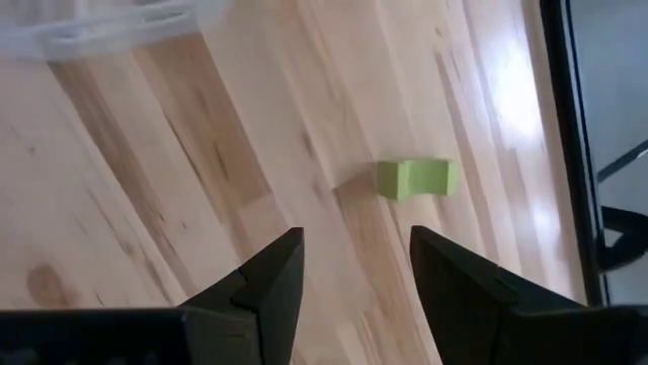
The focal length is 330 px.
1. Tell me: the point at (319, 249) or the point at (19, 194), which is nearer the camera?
the point at (19, 194)
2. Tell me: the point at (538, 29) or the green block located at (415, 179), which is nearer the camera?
the green block located at (415, 179)
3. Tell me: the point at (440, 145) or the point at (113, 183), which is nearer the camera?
the point at (113, 183)
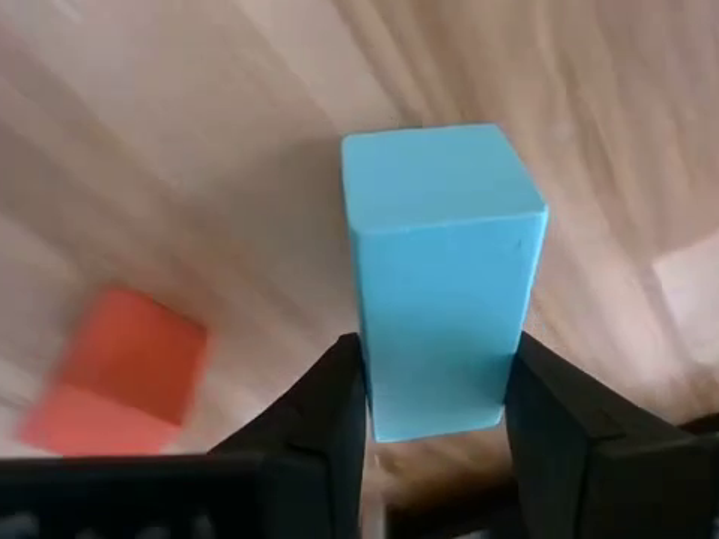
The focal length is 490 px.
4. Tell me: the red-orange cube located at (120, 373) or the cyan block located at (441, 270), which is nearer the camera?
the cyan block
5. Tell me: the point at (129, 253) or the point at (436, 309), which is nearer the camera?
the point at (436, 309)
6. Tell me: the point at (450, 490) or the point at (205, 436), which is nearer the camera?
the point at (205, 436)
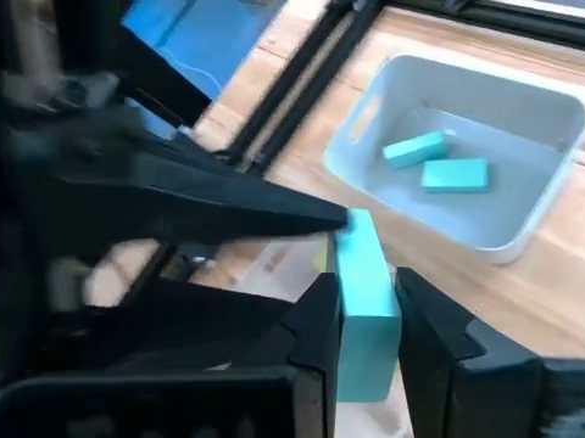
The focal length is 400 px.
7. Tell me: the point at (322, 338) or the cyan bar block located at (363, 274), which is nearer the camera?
the point at (322, 338)
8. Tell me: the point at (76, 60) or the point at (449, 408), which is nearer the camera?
the point at (449, 408)
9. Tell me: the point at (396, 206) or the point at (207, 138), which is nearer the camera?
the point at (396, 206)
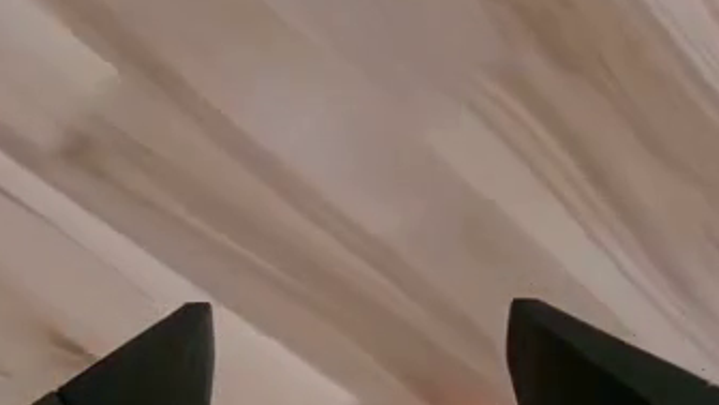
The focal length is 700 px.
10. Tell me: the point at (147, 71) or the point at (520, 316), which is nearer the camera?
the point at (520, 316)
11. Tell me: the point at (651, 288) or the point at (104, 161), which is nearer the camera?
the point at (104, 161)
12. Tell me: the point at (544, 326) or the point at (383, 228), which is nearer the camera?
the point at (544, 326)
